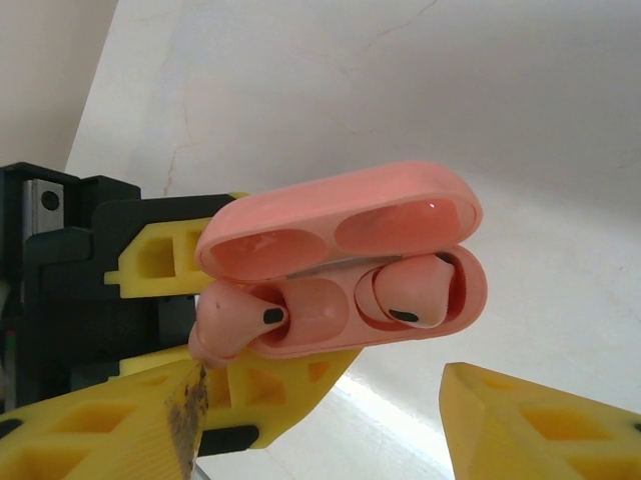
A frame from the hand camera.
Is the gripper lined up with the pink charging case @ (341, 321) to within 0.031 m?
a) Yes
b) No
a

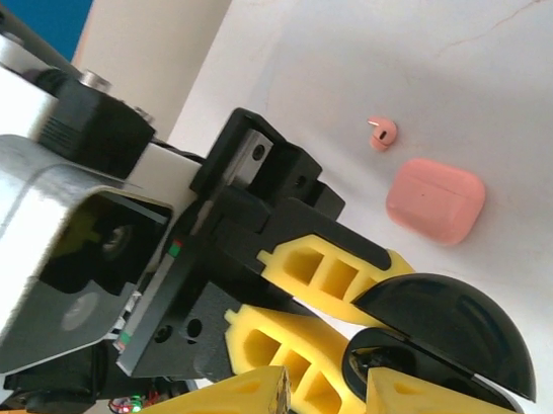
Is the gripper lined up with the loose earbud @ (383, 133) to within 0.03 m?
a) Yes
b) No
b

